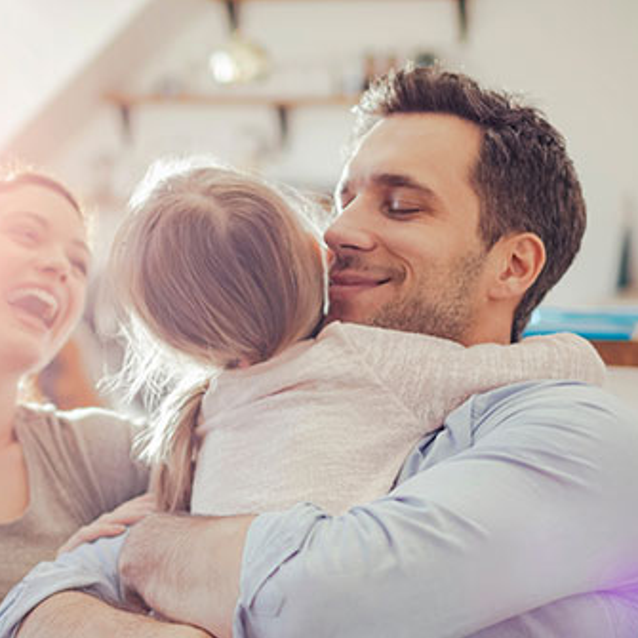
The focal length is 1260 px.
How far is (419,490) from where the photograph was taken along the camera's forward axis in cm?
105

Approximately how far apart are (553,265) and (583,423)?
14.0 inches

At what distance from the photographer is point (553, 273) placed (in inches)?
56.6

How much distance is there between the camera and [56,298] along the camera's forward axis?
5.53 feet

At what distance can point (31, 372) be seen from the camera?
5.67ft

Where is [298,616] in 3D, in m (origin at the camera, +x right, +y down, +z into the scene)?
(-0.02, 0.24, 1.00)

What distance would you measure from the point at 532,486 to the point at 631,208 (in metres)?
4.65

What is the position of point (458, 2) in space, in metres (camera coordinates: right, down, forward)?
(0.61, -1.38, 5.66)

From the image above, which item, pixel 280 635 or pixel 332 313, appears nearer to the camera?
pixel 280 635

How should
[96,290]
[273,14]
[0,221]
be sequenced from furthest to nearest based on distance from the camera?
1. [273,14]
2. [96,290]
3. [0,221]

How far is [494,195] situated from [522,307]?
140 millimetres

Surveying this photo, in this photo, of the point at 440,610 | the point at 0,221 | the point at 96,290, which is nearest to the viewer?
the point at 440,610

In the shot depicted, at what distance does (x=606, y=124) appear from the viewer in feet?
18.2

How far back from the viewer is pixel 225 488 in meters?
1.22

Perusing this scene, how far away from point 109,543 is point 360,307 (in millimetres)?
361

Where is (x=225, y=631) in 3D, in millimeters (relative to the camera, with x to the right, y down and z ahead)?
(-80, 269, 1076)

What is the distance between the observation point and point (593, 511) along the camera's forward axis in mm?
1067

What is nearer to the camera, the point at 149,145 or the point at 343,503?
the point at 343,503

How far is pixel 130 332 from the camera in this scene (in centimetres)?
143

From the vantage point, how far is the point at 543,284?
1.44 m

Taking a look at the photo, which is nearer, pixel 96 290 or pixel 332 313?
pixel 332 313

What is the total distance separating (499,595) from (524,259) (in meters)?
0.49

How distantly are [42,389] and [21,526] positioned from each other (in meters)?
1.34
